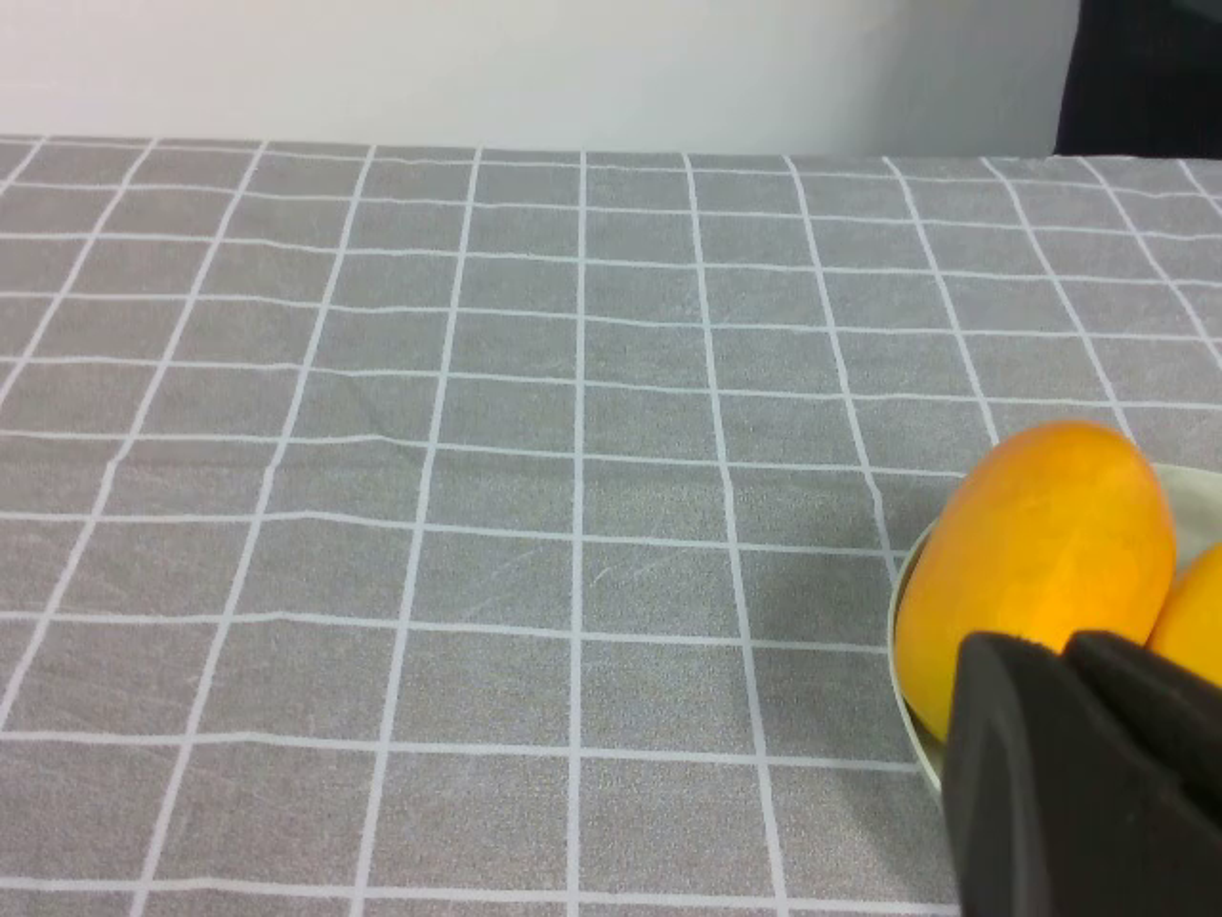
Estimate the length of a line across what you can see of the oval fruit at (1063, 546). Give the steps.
Physical span ≈ 7.5 cm
Edges: (897, 627), (1163, 498)
Apparent span = √((1163 - 897)² + (627 - 498)²) = 296 px
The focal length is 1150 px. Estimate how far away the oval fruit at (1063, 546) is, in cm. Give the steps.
Distance from the camera = focal length × physical span / apparent span = 1150 × 7.5 / 296 = 29.1 cm
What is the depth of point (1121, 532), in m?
0.288
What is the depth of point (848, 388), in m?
0.440
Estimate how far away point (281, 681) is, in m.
0.329
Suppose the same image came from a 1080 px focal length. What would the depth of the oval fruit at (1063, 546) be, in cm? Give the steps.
Distance from the camera = focal length × physical span / apparent span = 1080 × 7.5 / 296 = 27.4 cm
